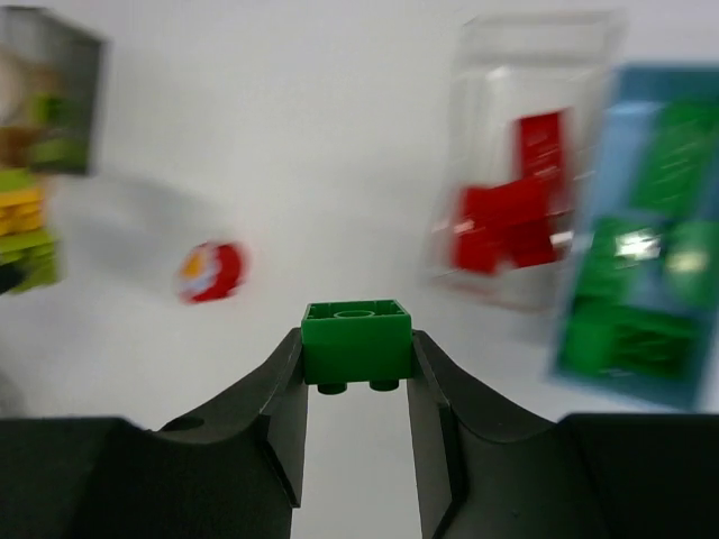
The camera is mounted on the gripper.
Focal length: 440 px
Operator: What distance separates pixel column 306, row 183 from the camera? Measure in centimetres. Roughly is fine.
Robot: 38 centimetres.
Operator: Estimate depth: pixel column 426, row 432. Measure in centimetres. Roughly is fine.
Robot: 10 centimetres.
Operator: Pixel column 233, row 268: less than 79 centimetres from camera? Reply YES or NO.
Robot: YES.
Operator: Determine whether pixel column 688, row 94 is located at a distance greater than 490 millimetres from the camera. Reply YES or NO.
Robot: NO.
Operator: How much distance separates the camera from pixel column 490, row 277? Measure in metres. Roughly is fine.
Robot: 0.32 metres.
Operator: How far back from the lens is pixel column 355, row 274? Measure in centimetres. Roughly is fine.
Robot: 36 centimetres.
